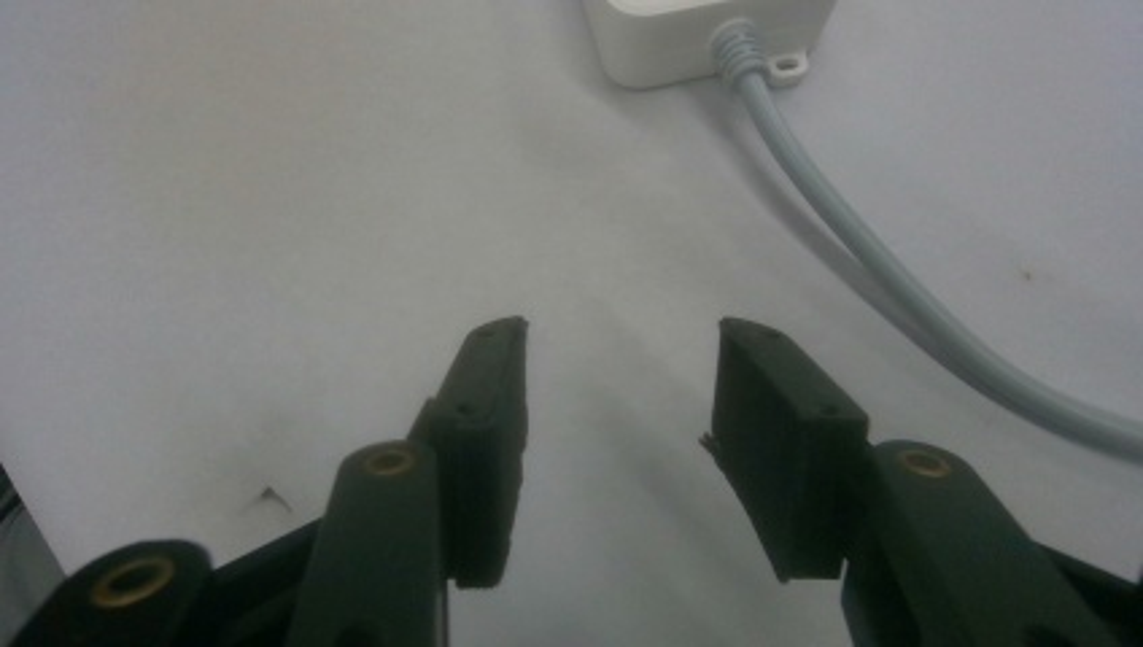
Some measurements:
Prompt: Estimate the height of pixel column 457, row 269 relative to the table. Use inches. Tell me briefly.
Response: Its height is 0.0 inches.

